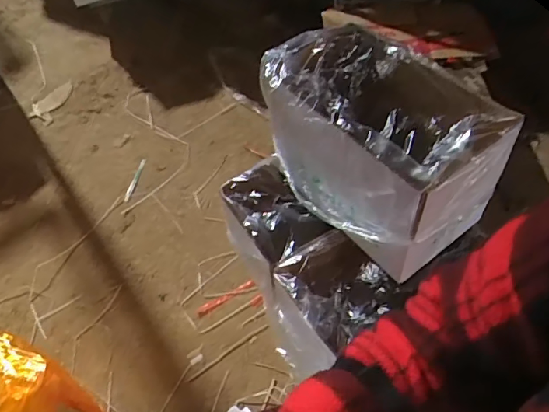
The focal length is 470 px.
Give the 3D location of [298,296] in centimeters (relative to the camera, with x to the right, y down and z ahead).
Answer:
(4.9, 18.2, 95.3)

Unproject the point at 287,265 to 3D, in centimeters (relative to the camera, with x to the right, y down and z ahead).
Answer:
(2.7, 12.6, 100.3)

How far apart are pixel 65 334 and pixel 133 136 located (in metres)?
1.015

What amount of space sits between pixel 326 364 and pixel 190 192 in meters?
1.173

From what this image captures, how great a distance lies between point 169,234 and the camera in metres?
1.877

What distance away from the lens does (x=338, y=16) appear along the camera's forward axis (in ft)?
8.687

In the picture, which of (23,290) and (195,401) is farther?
(23,290)

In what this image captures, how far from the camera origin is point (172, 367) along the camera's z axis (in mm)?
1508

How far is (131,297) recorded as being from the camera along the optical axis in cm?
162.4

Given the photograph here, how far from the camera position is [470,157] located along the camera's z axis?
75.3cm

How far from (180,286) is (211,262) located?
0.487 ft

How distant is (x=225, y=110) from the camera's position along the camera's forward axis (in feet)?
7.555

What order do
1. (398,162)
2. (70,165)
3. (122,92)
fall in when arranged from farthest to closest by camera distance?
(122,92)
(70,165)
(398,162)

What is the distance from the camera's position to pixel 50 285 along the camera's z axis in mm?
1695

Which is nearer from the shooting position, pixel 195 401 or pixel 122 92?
pixel 195 401

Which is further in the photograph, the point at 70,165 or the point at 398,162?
the point at 70,165

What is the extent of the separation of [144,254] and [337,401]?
5.100 feet

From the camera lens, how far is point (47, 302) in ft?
5.467

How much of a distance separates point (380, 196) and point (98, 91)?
2130 millimetres

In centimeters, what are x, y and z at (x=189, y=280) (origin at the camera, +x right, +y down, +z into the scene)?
(-30.0, 26.2, 167.3)

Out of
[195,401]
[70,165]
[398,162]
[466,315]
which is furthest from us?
[70,165]

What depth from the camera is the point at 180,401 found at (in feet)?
4.747

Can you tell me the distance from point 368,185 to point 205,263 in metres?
1.017
